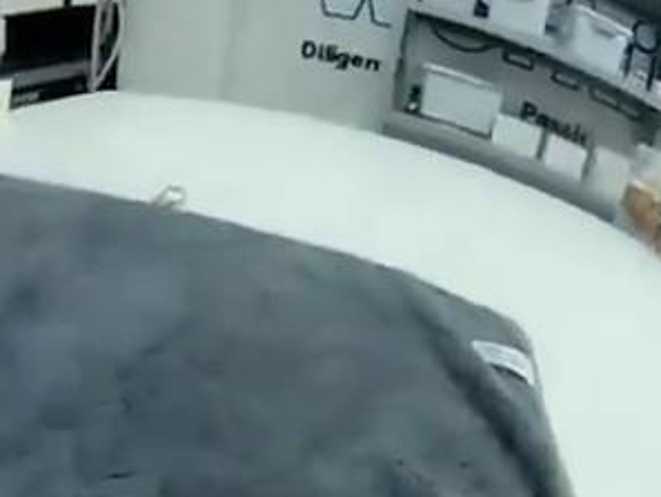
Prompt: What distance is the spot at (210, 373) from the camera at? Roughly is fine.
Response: 9 in.

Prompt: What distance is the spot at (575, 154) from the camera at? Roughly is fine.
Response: 87 in.

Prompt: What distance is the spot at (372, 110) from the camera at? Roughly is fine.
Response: 107 in.

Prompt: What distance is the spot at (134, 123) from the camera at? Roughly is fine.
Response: 32 in.

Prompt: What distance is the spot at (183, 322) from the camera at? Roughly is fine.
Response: 11 in.

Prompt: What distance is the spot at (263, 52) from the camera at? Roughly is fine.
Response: 105 in.

